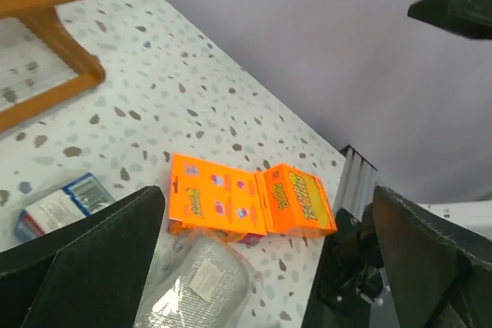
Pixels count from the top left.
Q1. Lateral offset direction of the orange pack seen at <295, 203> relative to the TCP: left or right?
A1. Right.

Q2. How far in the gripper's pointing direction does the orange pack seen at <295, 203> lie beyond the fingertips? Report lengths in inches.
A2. 8 inches.

